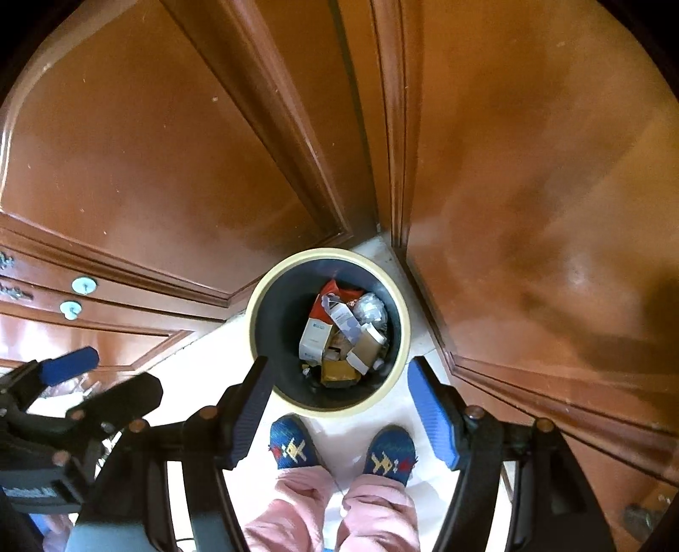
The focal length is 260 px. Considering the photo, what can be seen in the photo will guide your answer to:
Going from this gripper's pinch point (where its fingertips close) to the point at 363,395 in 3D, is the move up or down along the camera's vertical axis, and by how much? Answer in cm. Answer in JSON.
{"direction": "down", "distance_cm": 11.3}

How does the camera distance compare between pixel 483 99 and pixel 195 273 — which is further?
pixel 195 273

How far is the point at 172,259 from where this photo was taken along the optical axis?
0.969 feet

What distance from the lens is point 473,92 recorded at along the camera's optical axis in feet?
0.26

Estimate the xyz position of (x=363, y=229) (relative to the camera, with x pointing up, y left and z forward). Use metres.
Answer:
(0.118, -0.046, 0.497)

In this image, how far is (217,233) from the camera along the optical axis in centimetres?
30.3

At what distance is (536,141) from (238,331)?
68.1 cm

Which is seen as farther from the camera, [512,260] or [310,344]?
[310,344]

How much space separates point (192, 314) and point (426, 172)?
0.49 meters

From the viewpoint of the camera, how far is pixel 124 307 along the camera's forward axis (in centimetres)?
30.2

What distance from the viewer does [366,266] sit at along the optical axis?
35.2 cm

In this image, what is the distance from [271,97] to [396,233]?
287 millimetres

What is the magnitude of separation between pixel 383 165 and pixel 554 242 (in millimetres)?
221

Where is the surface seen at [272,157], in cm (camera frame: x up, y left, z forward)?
(13.4, 6.9, 23.2)

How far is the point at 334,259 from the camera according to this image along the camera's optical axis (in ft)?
1.22

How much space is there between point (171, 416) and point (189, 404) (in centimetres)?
10.9

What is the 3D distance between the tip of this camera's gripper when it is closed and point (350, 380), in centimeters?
34.3

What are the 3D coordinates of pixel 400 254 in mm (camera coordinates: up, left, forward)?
(63, -110, 458)

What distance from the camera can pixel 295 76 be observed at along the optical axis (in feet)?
0.50

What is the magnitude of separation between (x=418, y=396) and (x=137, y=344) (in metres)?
0.60

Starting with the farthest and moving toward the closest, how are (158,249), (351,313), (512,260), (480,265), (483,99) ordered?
(351,313), (158,249), (480,265), (512,260), (483,99)

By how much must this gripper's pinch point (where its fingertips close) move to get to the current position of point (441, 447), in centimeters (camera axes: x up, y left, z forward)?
(-1.8, -3.4, -5.6)

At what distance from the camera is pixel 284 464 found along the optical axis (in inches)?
18.86

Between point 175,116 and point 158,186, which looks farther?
point 158,186

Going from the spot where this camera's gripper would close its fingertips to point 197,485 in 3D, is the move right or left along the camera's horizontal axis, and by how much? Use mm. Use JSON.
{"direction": "left", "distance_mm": 37}

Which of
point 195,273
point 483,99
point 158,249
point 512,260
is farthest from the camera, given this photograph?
point 195,273

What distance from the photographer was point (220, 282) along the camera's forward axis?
423mm
